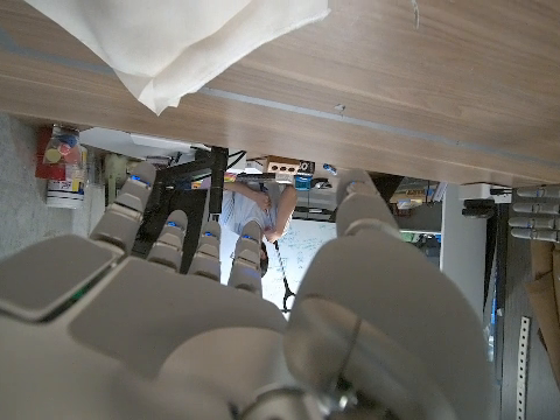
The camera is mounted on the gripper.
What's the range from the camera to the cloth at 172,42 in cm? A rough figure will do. The cloth at 172,42 sits about 21 centimetres away.
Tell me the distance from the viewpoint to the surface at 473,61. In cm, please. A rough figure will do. It's 29 centimetres away.
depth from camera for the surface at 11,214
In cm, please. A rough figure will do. Somewhere near 67 centimetres.
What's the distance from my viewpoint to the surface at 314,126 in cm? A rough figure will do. Roughly 48 centimetres.
